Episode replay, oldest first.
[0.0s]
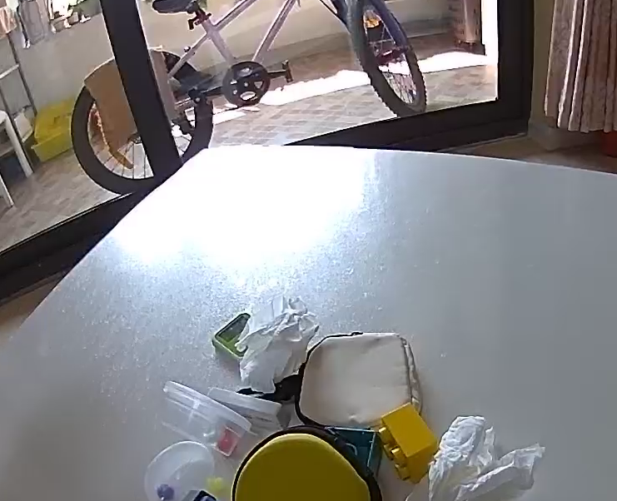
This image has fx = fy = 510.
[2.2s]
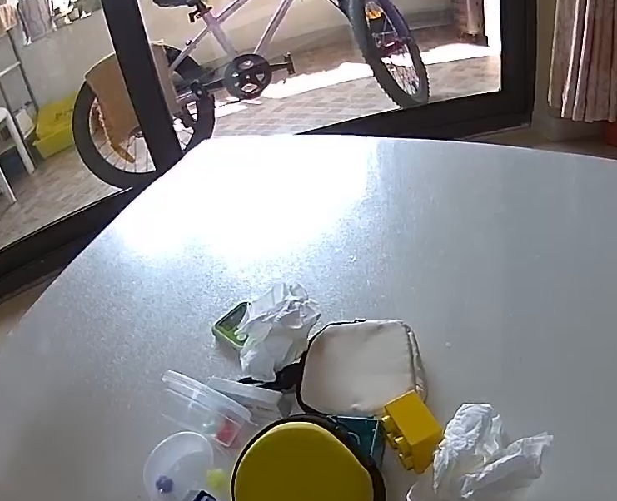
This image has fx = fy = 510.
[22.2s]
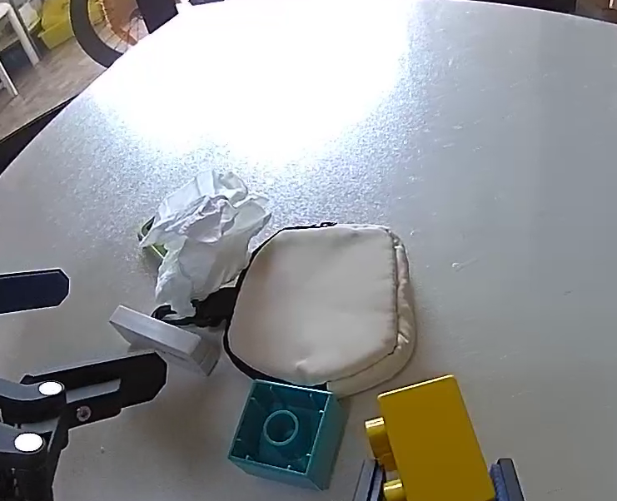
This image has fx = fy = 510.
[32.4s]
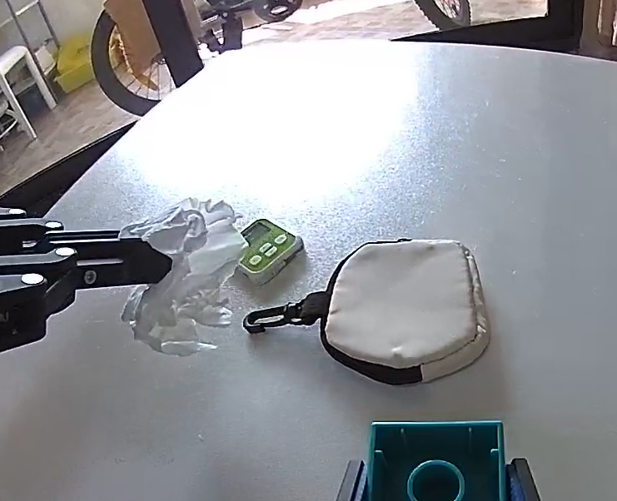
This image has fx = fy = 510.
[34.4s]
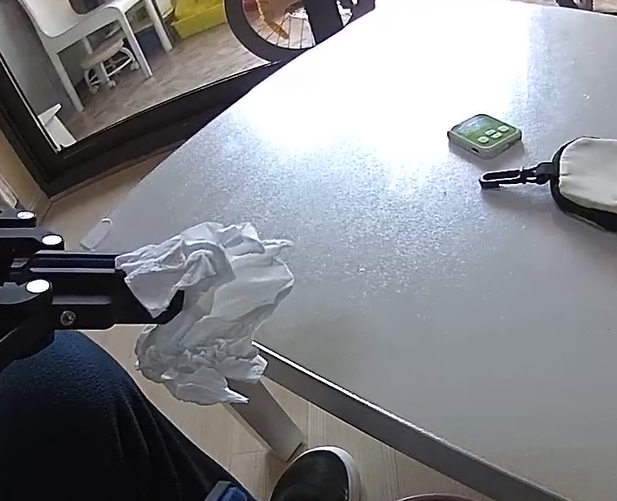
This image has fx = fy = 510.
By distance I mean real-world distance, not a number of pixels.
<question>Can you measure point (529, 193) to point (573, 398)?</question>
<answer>0.5 ft.</answer>
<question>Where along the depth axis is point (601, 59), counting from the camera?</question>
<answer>1.3 ft.</answer>
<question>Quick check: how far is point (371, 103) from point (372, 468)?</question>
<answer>1.6 ft.</answer>
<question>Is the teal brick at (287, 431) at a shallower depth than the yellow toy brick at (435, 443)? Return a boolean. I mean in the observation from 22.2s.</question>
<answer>False</answer>
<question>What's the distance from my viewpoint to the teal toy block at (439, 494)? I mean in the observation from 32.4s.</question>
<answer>0.3 ft.</answer>
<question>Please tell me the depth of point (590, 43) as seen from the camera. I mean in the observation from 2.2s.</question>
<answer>3.7 ft.</answer>
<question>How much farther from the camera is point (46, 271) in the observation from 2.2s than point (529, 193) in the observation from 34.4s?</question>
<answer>4.0 ft.</answer>
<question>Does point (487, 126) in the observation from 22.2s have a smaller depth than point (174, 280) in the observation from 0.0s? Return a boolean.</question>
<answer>True</answer>
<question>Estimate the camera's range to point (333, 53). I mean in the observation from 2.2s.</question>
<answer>8.7 ft.</answer>
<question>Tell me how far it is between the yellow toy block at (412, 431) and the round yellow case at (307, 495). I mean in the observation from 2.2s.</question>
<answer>0.2 ft.</answer>
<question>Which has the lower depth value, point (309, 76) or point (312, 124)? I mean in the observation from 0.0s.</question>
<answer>Point (312, 124).</answer>
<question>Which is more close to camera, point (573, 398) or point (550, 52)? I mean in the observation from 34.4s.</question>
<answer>Point (573, 398).</answer>
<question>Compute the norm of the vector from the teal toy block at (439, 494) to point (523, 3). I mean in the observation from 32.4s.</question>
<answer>6.9 ft.</answer>
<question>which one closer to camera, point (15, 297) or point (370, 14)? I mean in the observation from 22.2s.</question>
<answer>Point (15, 297).</answer>
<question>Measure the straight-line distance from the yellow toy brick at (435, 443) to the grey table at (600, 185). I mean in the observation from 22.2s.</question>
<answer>0.6 ft.</answer>
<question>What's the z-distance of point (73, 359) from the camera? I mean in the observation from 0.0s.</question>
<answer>1.4 ft.</answer>
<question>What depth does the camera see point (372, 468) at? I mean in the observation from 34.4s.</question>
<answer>2.2 ft.</answer>
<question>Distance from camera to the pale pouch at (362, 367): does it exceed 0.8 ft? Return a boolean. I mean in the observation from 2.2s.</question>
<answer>True</answer>
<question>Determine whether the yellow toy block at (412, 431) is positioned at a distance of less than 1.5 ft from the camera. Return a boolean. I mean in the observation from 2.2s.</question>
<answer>True</answer>
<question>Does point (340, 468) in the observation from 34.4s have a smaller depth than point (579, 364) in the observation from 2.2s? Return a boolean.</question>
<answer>False</answer>
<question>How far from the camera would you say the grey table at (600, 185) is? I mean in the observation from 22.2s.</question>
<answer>0.8 ft.</answer>
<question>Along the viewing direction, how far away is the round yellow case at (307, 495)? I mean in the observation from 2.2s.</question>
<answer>0.7 ft.</answer>
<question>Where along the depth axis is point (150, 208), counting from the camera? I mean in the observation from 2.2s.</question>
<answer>2.0 ft.</answer>
